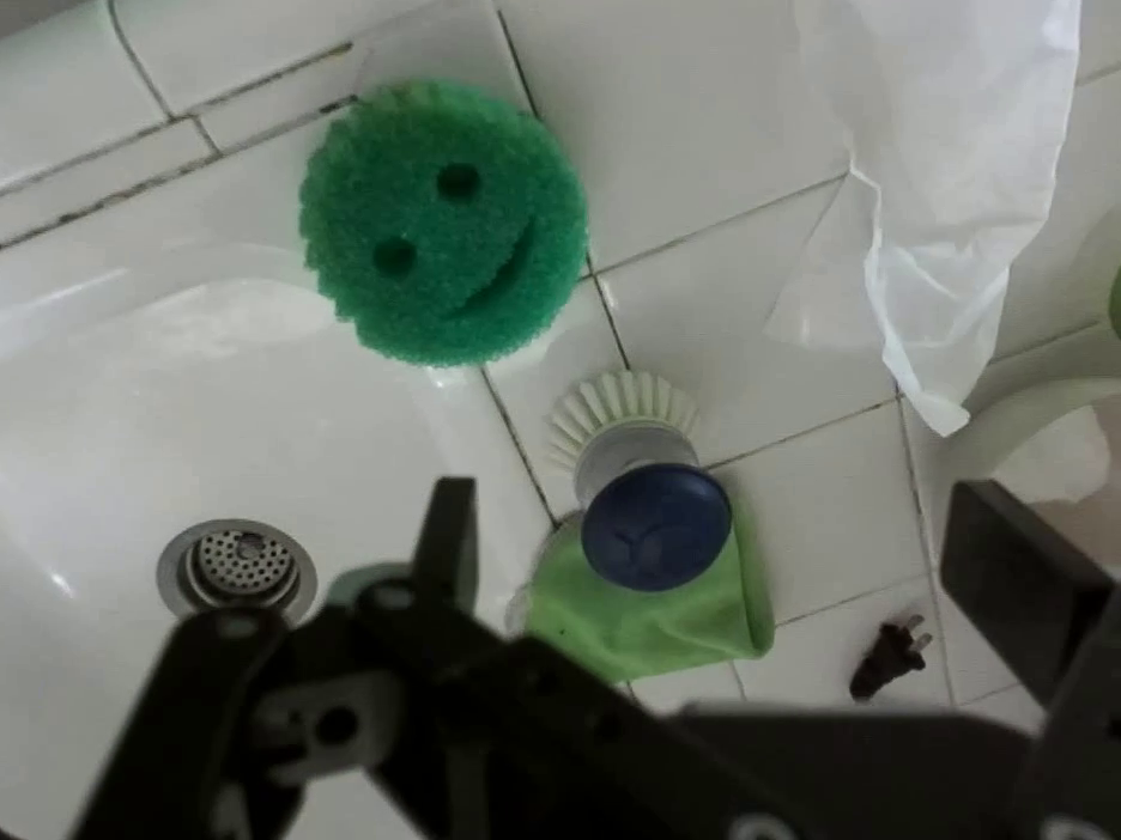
- I'm curious how wide the green sponge is.
- 3.7 inches
- If I'm looking through this camera, how far away is the sink?
- 23.3 inches
- If I'm looking through this camera, how far away is the green sponge?
- 11.7 inches
